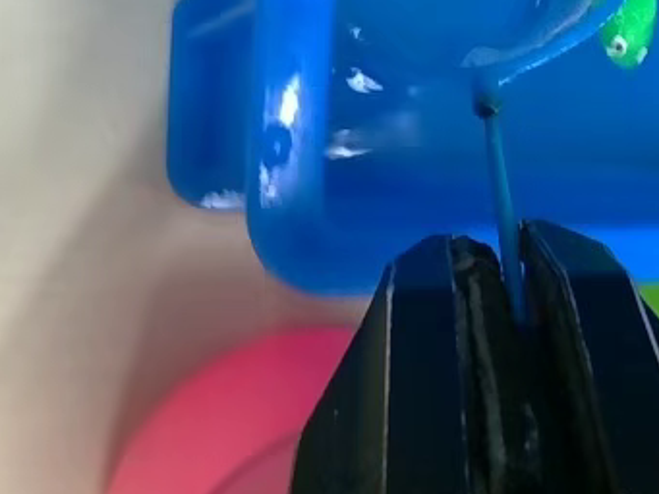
pixel <116, 82> depth ... 0.170 m
pixel <128, 33> range from camera ... 0.168 m
pixel <207, 327> → pixel <433, 303> length ... 0.123 m
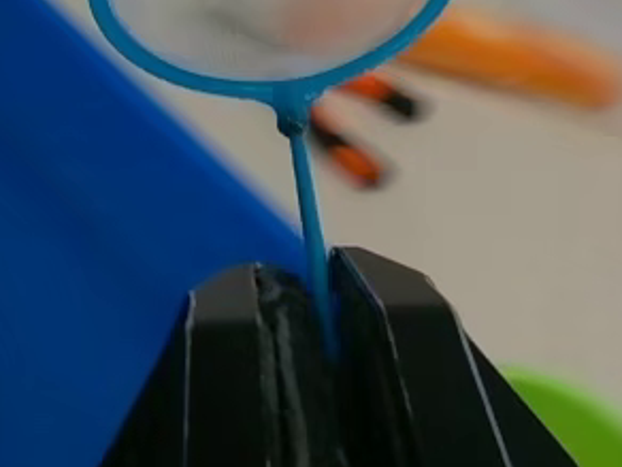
pixel <222, 171> depth ... 0.275 m
pixel <331, 337> range from camera ... 0.081 m
pixel <418, 397> → pixel <222, 171> length ... 0.215 m
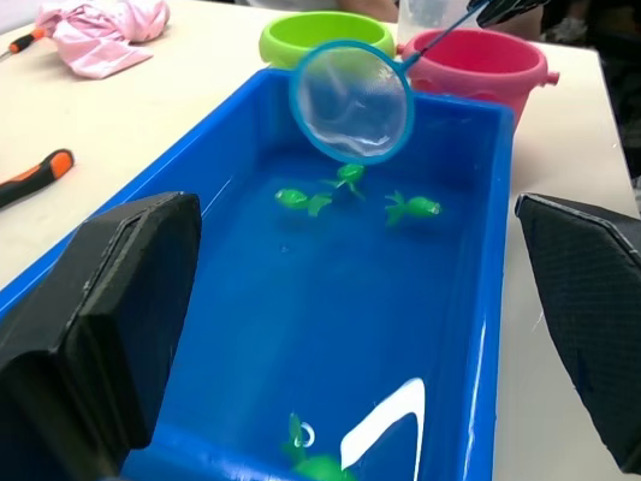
pixel <34, 177> depth ... 0.365 m
pixel <165, 376> range from camera ... 0.077 m
pixel <165, 376> → pixel <564, 235> length ... 0.071 m
